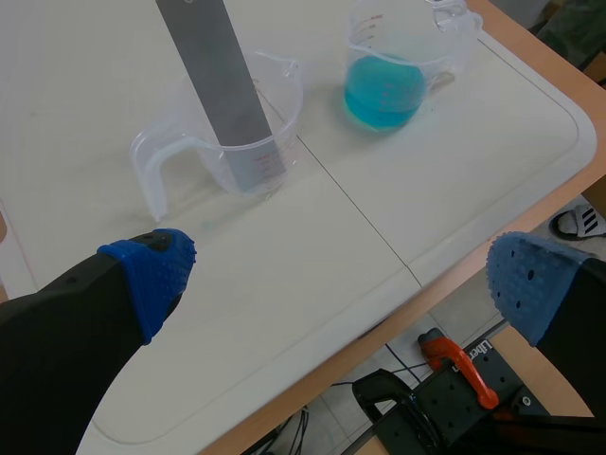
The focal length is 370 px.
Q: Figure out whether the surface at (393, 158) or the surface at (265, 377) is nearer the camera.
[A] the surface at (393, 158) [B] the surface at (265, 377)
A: [B] the surface at (265, 377)
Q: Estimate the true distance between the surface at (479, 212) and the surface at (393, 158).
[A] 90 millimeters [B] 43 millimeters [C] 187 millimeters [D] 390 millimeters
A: [A] 90 millimeters
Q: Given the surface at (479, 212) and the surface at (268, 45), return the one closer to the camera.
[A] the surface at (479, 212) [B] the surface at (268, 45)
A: [A] the surface at (479, 212)
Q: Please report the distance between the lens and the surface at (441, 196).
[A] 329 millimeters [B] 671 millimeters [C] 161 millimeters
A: [A] 329 millimeters
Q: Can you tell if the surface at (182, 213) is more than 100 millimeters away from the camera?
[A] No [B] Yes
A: [B] Yes
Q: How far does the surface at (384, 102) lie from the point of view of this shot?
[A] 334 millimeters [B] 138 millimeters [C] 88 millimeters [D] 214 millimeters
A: [A] 334 millimeters
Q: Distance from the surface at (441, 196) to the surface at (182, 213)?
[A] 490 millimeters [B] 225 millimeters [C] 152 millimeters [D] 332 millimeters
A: [B] 225 millimeters
